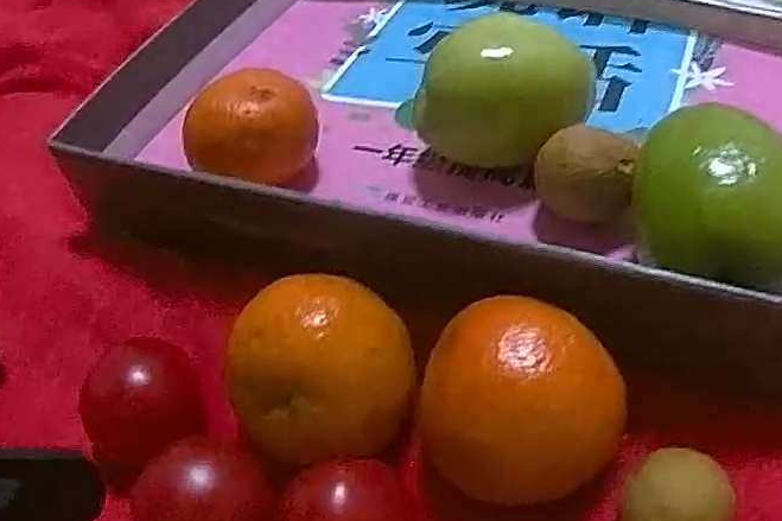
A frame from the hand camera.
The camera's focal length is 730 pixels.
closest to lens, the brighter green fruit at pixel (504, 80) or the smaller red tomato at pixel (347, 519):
the smaller red tomato
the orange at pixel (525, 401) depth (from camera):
13.2 cm
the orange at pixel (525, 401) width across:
4.0 cm
